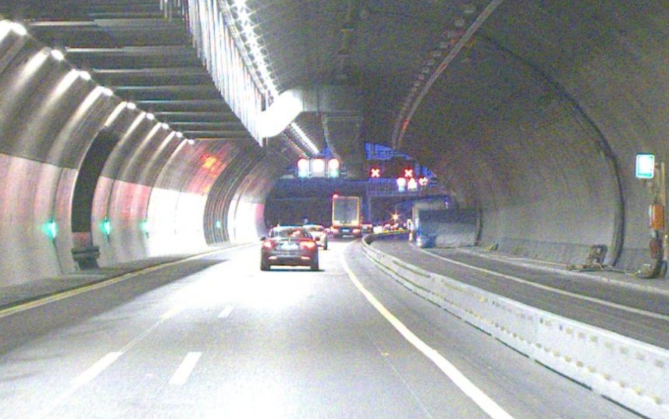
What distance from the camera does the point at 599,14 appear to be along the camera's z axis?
65680 millimetres

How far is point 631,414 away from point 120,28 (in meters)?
29.9

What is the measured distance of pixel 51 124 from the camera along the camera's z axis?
61440mm

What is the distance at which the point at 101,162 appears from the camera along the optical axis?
77537 millimetres

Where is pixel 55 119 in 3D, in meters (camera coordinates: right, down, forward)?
(-6.44, -2.05, 61.51)

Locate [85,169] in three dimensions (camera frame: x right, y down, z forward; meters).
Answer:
(-6.87, -1.10, 73.70)

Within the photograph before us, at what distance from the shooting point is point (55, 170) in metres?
66.1

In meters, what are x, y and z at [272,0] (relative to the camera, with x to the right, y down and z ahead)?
(-1.66, -5.50, 71.06)

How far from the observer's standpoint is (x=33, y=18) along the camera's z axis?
4745cm

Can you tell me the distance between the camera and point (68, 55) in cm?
5556

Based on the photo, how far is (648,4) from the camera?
59769 mm

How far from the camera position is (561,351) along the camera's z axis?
2883 centimetres

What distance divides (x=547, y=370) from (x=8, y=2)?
18698mm

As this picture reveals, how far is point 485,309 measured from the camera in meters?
41.9
